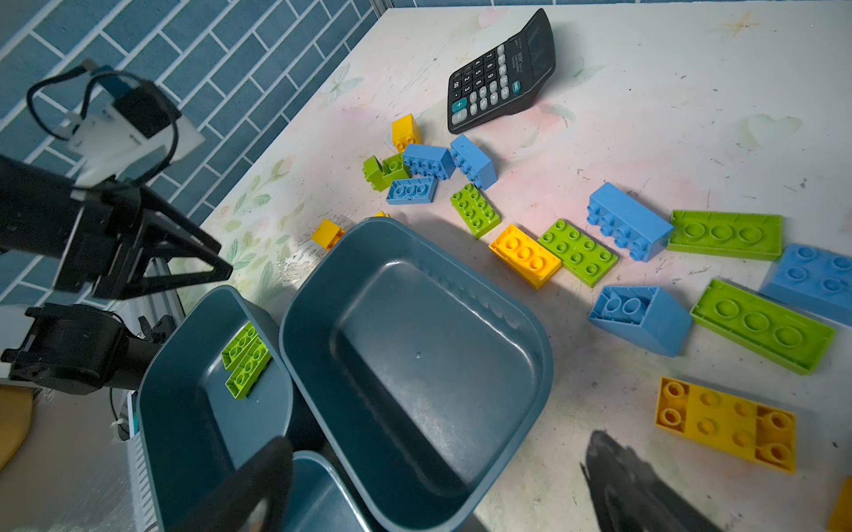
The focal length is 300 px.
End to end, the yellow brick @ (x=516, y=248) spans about 7 centimetres.
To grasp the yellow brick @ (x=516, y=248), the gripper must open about 3 centimetres.
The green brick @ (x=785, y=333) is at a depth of 19 centimetres.
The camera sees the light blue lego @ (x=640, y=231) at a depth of 23 centimetres.
